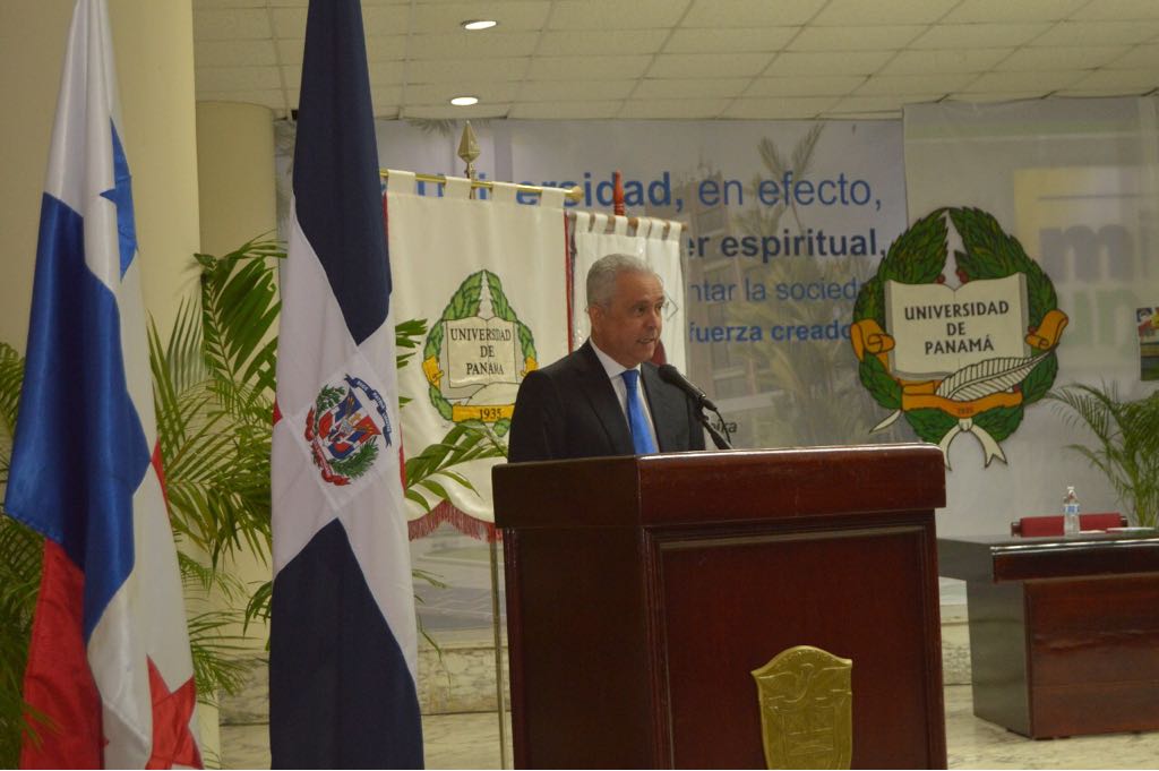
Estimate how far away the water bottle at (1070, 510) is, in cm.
615.2
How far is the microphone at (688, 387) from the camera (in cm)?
248.6
